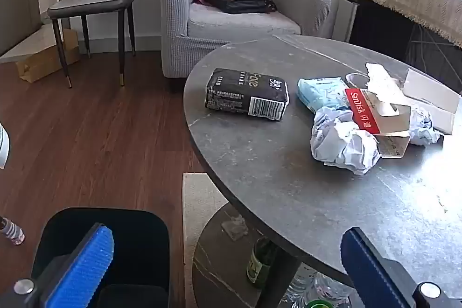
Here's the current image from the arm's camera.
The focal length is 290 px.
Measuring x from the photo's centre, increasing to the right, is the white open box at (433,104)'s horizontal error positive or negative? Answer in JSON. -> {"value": "positive"}
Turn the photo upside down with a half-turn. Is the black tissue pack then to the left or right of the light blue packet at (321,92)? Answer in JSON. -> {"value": "right"}
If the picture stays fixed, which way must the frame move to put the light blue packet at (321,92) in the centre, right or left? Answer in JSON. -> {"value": "right"}
